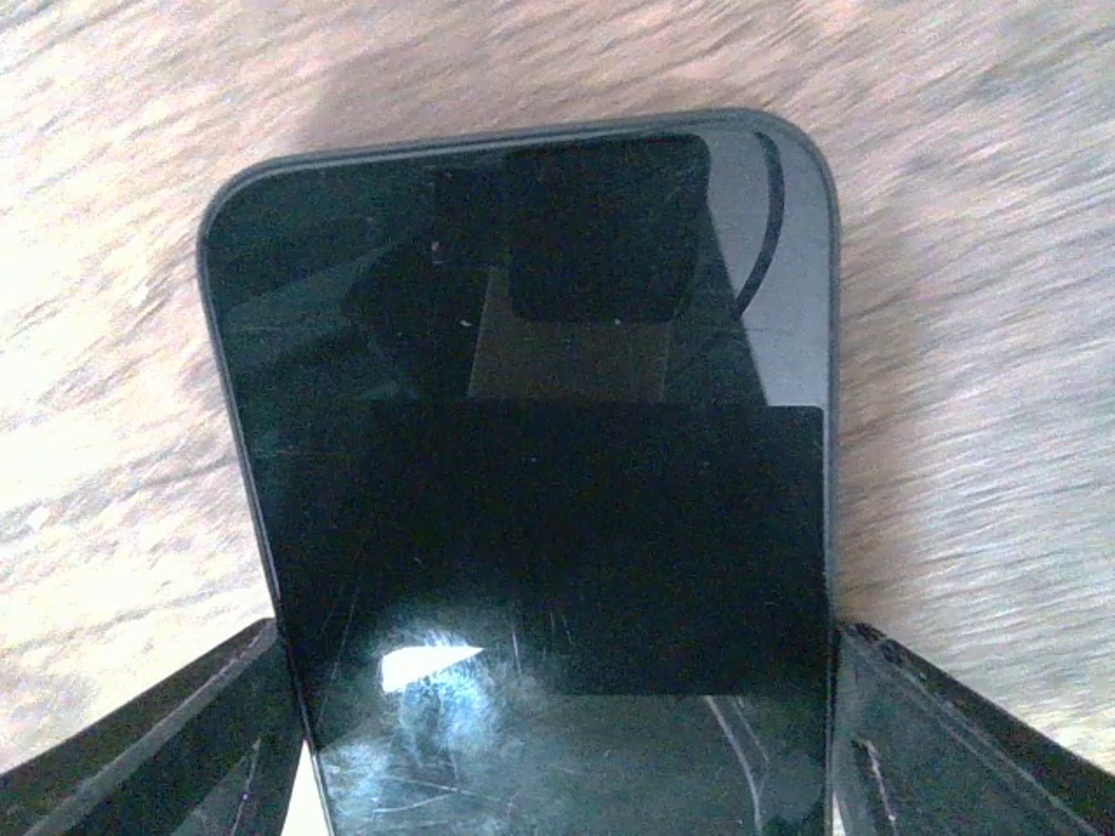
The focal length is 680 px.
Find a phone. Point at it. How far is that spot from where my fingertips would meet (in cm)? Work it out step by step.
Where the fingertips would meet: pixel (565, 663), depth ≈ 9.5 cm
Phone: pixel (528, 361), depth ≈ 7.6 cm
Forward = object depth − fingertip depth = 7.6 − 9.5 = -1.9 cm
Right of the fingertips ≈ -0.4 cm
Down from the fingertips ≈ -4.1 cm
Total distance = √(forward² + right² + down²) = √((-1.9)² + (-0.4)² + (-4.1)²) = 4.5 cm
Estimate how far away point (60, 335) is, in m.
0.10
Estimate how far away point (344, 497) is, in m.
0.08
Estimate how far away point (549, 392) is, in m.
0.08
